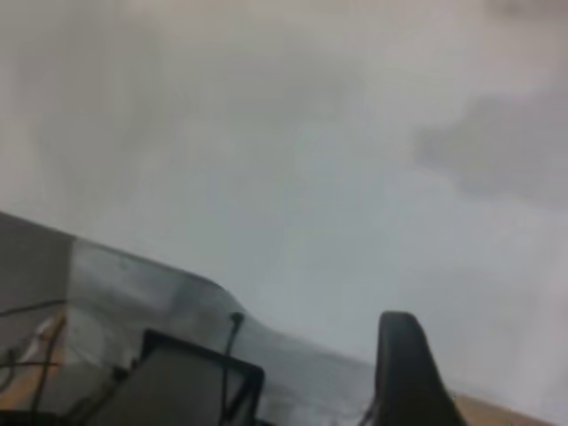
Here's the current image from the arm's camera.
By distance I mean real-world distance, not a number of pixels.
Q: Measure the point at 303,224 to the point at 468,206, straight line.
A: About 107 mm, straight-line.
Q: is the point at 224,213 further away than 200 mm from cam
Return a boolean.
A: true
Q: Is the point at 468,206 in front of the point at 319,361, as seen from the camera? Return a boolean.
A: true
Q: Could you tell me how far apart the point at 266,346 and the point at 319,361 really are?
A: Straight line: 43 mm.
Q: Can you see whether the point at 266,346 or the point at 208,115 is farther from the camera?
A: the point at 266,346
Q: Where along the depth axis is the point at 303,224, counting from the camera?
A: Maybe 370 mm.
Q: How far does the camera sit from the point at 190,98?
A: 366 mm from the camera.
